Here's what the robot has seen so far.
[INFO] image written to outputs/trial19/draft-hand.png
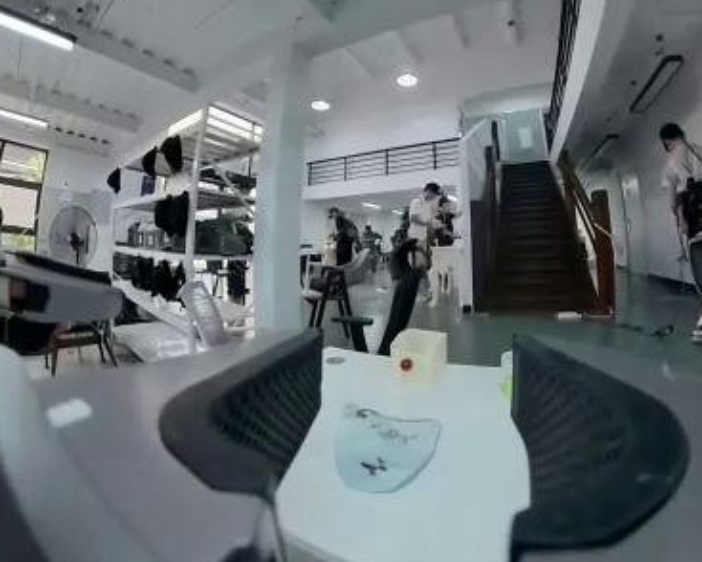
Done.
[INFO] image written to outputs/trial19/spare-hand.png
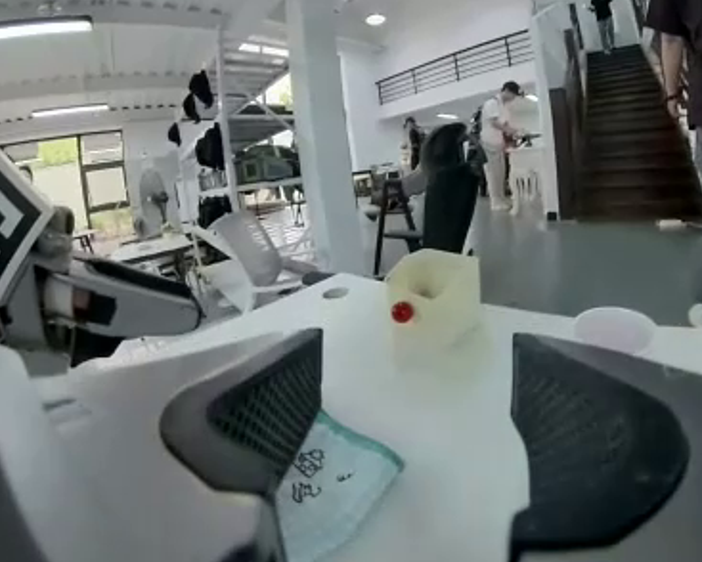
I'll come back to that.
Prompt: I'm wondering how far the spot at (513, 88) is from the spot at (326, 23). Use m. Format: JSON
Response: {"result_m": 2.74}

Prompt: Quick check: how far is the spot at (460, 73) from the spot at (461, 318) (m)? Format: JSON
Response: {"result_m": 6.25}

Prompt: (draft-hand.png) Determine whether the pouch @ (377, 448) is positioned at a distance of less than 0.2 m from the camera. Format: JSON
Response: {"result": false}

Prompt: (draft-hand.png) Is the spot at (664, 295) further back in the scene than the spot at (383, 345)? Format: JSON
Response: {"result": true}

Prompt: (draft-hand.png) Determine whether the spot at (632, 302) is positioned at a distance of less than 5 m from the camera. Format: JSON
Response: {"result": true}

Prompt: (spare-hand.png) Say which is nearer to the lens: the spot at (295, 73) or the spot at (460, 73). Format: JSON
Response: {"result": "spot at (295, 73)"}

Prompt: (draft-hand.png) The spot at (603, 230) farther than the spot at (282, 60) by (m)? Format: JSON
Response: {"result_m": 0.42}

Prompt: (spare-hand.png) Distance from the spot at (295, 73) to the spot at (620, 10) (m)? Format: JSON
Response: {"result_m": 5.97}

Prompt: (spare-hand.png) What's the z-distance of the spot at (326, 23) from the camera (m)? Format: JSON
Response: {"result_m": 1.35}

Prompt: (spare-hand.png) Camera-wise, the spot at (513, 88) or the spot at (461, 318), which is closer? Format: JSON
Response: {"result": "spot at (461, 318)"}

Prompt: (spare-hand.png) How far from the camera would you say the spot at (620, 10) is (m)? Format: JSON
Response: {"result_m": 2.06}

